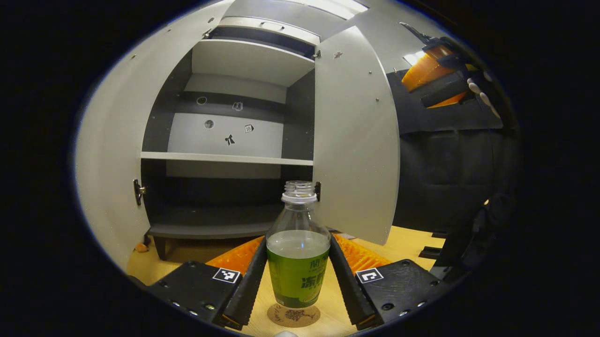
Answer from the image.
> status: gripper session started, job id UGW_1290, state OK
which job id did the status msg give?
The job id is UGW_1290.
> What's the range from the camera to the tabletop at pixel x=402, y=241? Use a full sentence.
The camera sees the tabletop at pixel x=402, y=241 at a depth of 461 mm.
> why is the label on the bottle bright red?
It isn't red, it's green
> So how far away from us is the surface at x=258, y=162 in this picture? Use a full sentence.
The distance between the camera and the surface at x=258, y=162 comes out to 362 mm.
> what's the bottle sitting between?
The two black gripper fingers
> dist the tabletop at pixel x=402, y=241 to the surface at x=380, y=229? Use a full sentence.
The distance from the tabletop at pixel x=402, y=241 to the surface at x=380, y=229 is 365 mm.
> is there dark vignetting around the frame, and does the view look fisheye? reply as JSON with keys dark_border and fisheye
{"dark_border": true, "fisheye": true}
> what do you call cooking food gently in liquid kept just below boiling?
Simmering
